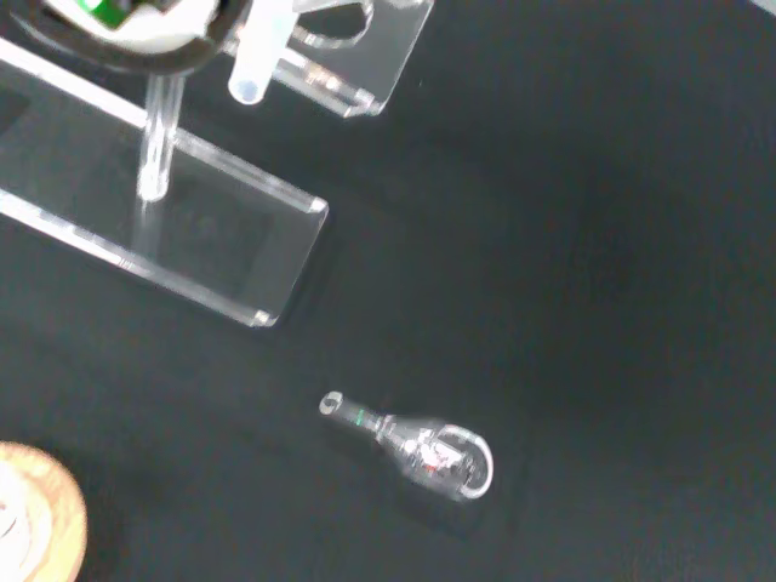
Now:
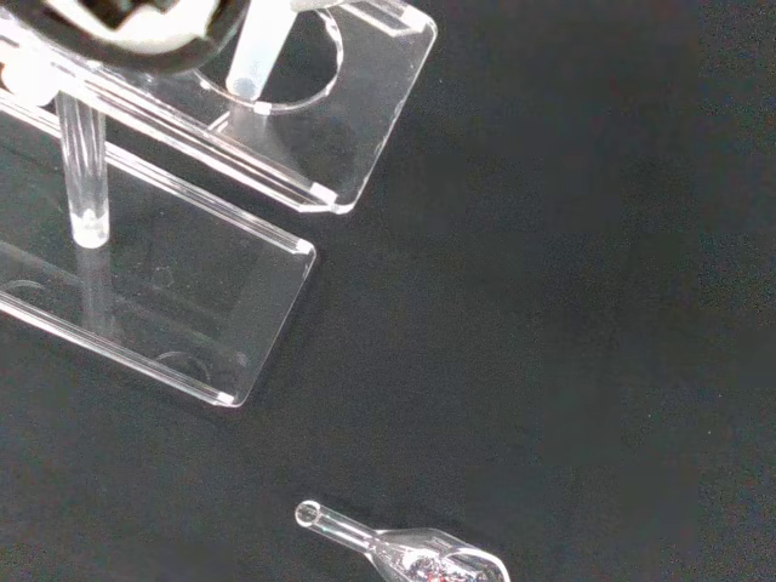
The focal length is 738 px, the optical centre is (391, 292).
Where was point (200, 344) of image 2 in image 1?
[238, 278]
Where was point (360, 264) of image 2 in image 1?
[362, 224]
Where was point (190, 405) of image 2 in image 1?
[233, 325]
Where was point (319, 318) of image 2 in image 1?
[331, 263]
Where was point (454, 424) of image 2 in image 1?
[442, 347]
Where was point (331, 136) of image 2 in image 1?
[365, 65]
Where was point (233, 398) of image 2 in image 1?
[266, 318]
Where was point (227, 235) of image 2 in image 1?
[256, 197]
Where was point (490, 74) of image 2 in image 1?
[461, 83]
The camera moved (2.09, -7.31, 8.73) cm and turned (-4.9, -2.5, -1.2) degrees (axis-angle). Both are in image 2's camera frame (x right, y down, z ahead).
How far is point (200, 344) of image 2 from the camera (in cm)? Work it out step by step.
Same point in image 1: (238, 278)
Lens distortion: small
With the camera's turn undone = (238, 278) rotated by (4.9, 2.5, 1.2) degrees = (272, 212)
Parallax in y = 212 − 344 = -132 px
Pixels from centre = 212 − 292 = -80 px
Depth = (focal length × move down − pixels from centre × move ahead) / parallax = (738 × (-7.31) − (-80) × 8.73) / (-132) = (-5394.78 − (-698.4)) / (-132) = -4696.38 / (-132) = 35.6 cm
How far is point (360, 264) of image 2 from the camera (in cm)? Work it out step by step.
Same point in image 1: (362, 224)
Lens distortion: small
With the camera's turn undone = (362, 224) rotated by (4.9, 2.5, 1.2) degrees = (396, 159)
Parallax in y = 159 − 264 = -105 px
Pixels from centre = 159 − 292 = -133 px
Depth = (focal length × move down − pixels from centre × move ahead) / parallax = (738 × (-7.31) − (-133) × 8.73) / (-105) = (-5394.78 − (-1161.09)) / (-105) = -4233.69 / (-105) = 40.3 cm
